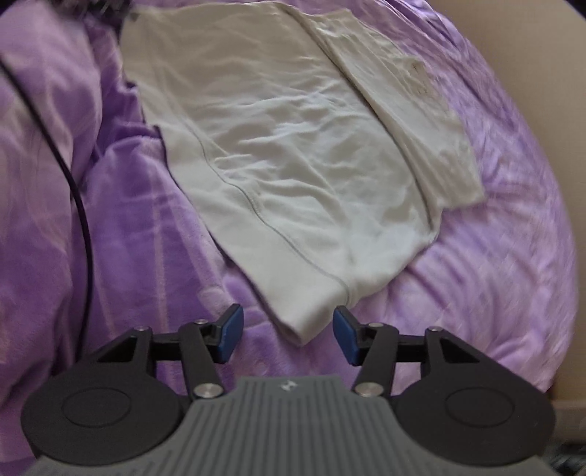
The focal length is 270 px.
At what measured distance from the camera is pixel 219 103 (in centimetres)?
29.0

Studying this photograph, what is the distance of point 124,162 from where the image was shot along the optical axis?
0.180m

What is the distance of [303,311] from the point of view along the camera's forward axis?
179mm

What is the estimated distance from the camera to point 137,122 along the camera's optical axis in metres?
0.210

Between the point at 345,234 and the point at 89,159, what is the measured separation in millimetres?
248

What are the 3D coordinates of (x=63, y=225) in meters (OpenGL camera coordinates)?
(-0.123, 0.012, -0.111)

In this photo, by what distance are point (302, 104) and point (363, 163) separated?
4.56 inches

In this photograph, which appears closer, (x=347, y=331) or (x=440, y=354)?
(x=440, y=354)

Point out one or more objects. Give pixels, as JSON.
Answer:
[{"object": "purple blanket", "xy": [54, 165]}, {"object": "black cable", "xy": [80, 206]}, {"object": "beige wall", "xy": [531, 47]}]

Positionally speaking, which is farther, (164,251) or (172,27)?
(172,27)

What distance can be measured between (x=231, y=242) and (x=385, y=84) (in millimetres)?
458

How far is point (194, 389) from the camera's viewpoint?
0.056 meters

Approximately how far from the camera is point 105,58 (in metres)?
0.182

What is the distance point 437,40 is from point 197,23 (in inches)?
29.74

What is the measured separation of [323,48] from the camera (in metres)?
0.400

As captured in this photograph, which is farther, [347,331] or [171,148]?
[171,148]

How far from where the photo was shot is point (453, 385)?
2.05 inches

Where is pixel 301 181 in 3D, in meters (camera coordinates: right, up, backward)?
(0.012, 0.067, -0.278)
